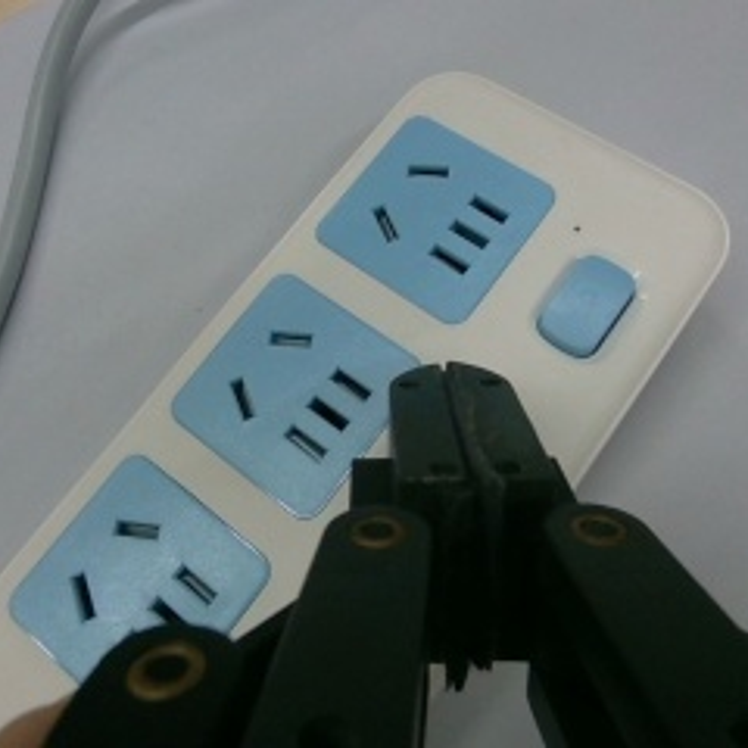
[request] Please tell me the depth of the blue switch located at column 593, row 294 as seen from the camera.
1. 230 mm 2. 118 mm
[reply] 2
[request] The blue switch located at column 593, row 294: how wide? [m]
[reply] 0.011 m
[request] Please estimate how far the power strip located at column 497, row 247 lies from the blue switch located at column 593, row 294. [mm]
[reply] 19 mm
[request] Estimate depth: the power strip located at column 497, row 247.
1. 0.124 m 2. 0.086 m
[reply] 1
